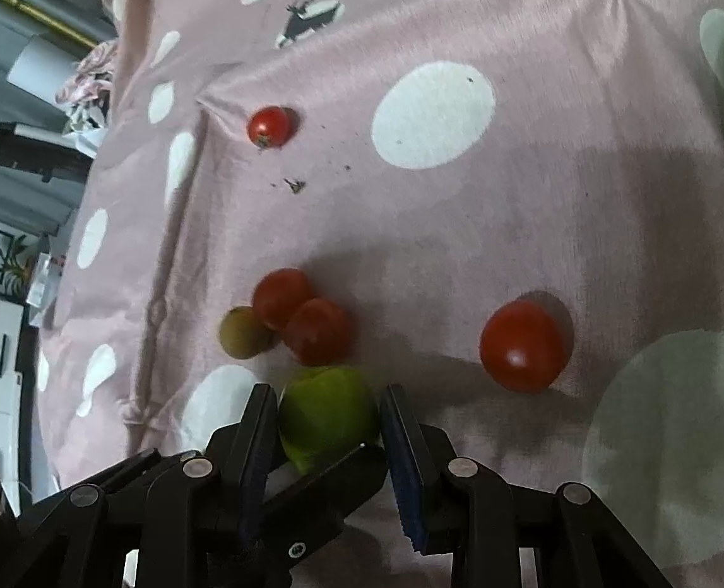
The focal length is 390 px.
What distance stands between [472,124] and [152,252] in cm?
24.6

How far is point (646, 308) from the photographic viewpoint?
0.098 meters

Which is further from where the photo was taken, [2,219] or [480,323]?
[2,219]

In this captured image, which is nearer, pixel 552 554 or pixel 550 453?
pixel 552 554

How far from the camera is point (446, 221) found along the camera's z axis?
0.519 feet

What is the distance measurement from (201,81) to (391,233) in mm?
251

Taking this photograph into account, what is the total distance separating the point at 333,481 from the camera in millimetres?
95

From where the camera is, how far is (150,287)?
0.680 feet

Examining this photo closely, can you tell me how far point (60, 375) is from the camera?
0.317 m

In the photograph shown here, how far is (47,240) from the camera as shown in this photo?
66.99 inches

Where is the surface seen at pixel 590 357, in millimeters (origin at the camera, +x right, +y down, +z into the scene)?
(75, 20, 110)

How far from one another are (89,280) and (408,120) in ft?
1.124

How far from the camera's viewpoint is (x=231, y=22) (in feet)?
1.137

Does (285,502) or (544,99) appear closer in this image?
(285,502)

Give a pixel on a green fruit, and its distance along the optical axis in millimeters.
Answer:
(326, 415), 108 millimeters

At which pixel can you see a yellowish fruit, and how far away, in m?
(242, 333), 0.175 m

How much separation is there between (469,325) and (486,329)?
0.021 metres

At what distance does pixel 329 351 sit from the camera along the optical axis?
152 mm

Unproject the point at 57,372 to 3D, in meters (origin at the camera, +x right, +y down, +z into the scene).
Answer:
(-0.330, 0.087, 0.324)
